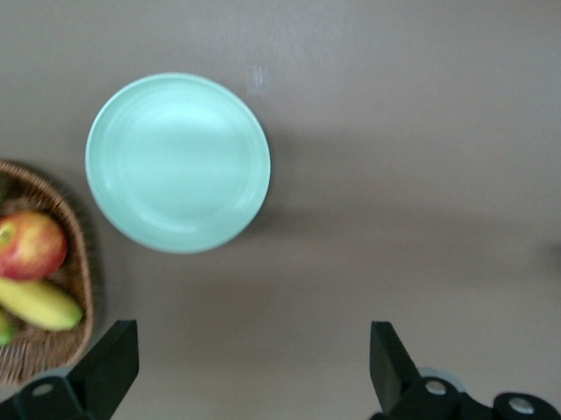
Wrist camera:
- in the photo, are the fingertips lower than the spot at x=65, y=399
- No.
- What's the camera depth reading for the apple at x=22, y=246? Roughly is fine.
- The depth is 394 mm.
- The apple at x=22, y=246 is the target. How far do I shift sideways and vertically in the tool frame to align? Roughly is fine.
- It's 250 mm to the left and 24 mm down in the gripper's frame.
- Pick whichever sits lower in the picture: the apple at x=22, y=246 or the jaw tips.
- The jaw tips are lower in the picture.
